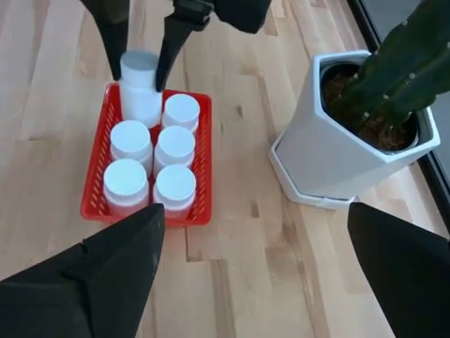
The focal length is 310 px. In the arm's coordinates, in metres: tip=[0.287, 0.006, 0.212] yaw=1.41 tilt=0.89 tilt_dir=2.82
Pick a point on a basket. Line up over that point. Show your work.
Basket: at (94, 206)
Spot straight below the gripper: (201, 296)
Gap right in the picture ≈ -0.103 m
Gap up in the picture ≈ 0.063 m
Picture right, in the arm's axes = (cos(yaw), sin(yaw)) = (cos(1.41), sin(1.41)) = (0.160, 0.987)
Picture up, in the arm's axes = (-sin(yaw), cos(yaw)) = (-0.987, 0.160)
Move = gap right × picture right + gap up × picture up = -0.103 × (0.160, 0.987) + 0.063 × (-0.987, 0.160) = (-0.079, -0.092) m
Target = tip + move = (0.287, 0.006) + (-0.079, -0.092) = (0.208, -0.086) m
Length of the move = √((-0.079)² + (-0.092)²) = 0.121 m
Lined up already (within 0.02 m)? 0.121 ≥ 0.02, so no
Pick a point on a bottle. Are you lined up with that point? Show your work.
Bottle: at (173, 193)
Spot straight below the gripper: (201, 296)
Gap right in the picture ≈ -0.036 m
Gap up in the picture ≈ 0.074 m
Picture right, in the arm's axes = (cos(yaw), sin(yaw)) = (cos(1.41), sin(1.41)) = (0.160, 0.987)
Picture up, in the arm's axes = (-sin(yaw), cos(yaw)) = (-0.987, 0.160)
Move = gap right × picture right + gap up × picture up = -0.036 × (0.160, 0.987) + 0.074 × (-0.987, 0.160) = (-0.079, -0.024) m
Target = tip + move = (0.287, 0.006) + (-0.079, -0.024) = (0.208, -0.018) m
Length of the move = √((-0.079)² + (-0.024)²) = 0.083 m
Lined up (within 0.02 m)? 0.083 ≥ 0.02, so no
